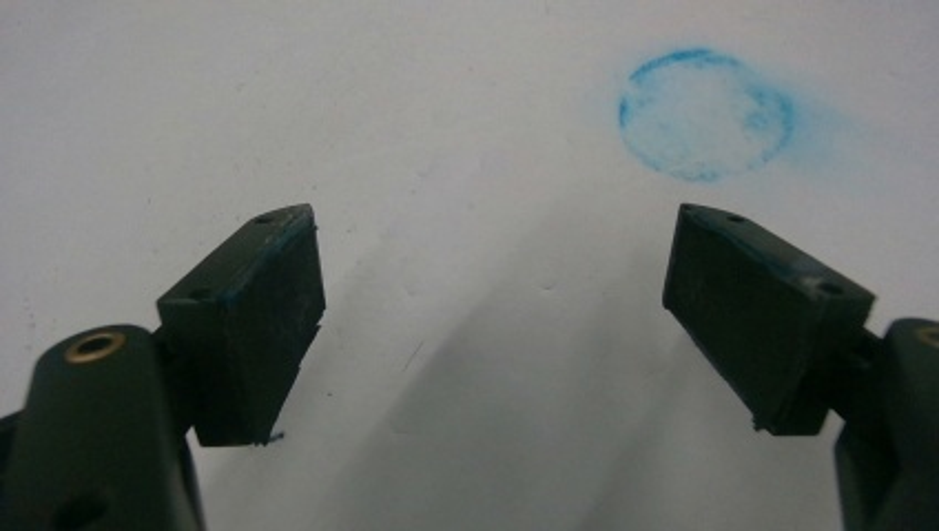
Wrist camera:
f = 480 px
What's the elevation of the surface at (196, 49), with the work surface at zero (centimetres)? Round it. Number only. 0
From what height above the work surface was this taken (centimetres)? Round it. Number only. 11
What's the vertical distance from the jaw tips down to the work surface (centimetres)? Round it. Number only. 2
